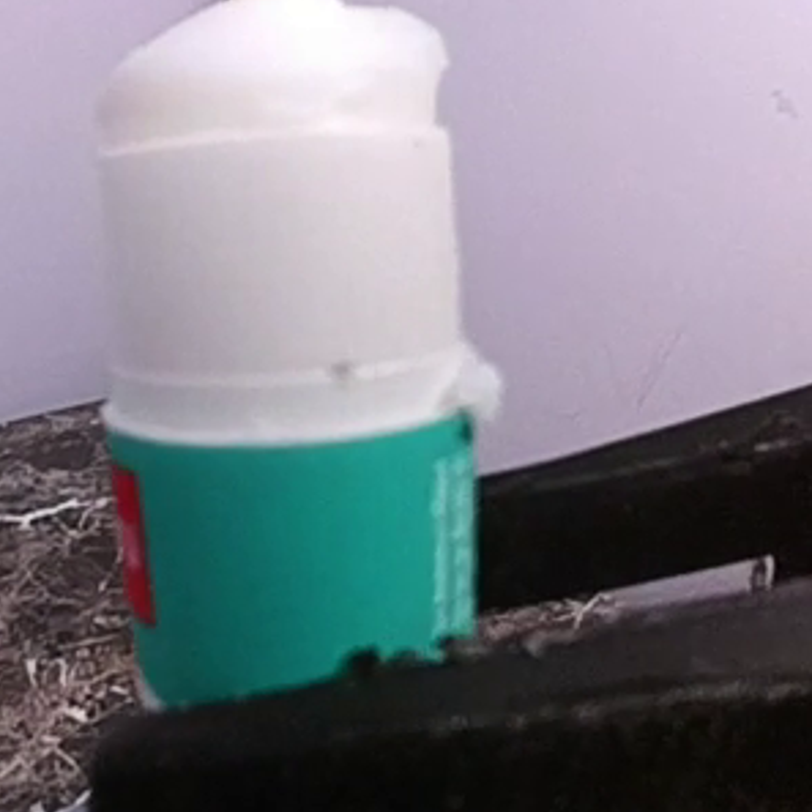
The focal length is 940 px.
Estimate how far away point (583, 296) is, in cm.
72.2
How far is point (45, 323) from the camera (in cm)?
80.2
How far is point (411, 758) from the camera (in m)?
0.047
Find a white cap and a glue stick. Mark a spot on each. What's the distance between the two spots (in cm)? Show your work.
White cap: at (272, 140), depth: about 4.5 cm
Glue stick: at (304, 392), depth: about 4.9 cm
Difference in the image plane: about 1.3 cm
Depth difference = 4.9 - 4.5 = 0.4 cm
Straight-line distance = sqrt(difference in the image plane^2 + depth difference^2) = sqrt(1.3^2 + 0.4^2) = 1.4 cm
